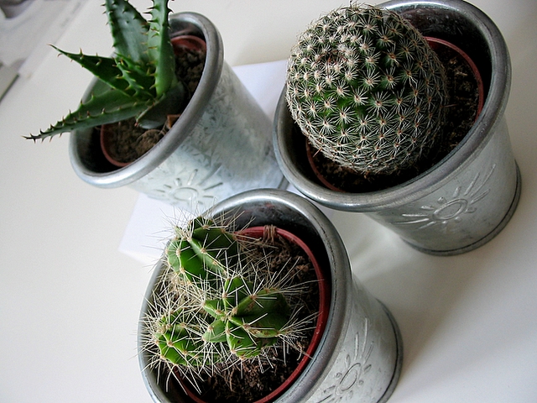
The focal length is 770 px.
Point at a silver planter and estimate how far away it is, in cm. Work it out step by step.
Pixel: (194, 140)
Edge pixels: (96, 185), (259, 107)
Size in pixels = sqrt((259 - 96)**2 + (185 - 107)**2) = 181 px
Real size ~ 7.7 cm
Depth = focal length * real size / size in pixels = 770 * 7.7 / 181 = 32.8 cm
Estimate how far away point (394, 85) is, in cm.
24.9
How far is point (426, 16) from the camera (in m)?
0.284
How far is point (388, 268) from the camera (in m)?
0.318
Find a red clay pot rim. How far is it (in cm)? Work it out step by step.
Pixel: (432, 44)
Edge pixels: (313, 172), (472, 61)
Size in pixels = sqrt((472 - 313)**2 + (172 - 61)**2) = 194 px
Real size ~ 7.3 cm
Depth = focal length * real size / size in pixels = 770 * 7.3 / 194 = 29.0 cm
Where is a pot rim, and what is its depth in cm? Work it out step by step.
Pixel: (178, 126)
Edge pixels: (102, 186), (220, 35)
Size in pixels = sqrt((220 - 102)**2 + (186 - 35)**2) = 192 px
Real size ~ 7.6 cm
Depth = focal length * real size / size in pixels = 770 * 7.6 / 192 = 30.5 cm
